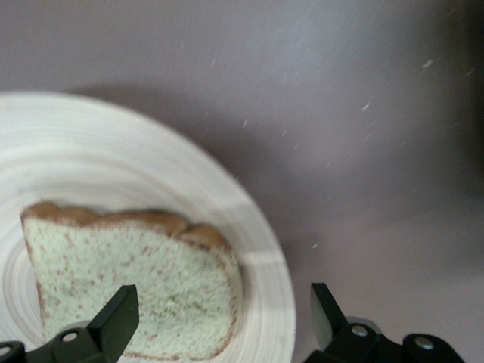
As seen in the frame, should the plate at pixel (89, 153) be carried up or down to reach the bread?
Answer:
down
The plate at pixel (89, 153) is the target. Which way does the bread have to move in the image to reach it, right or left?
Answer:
left
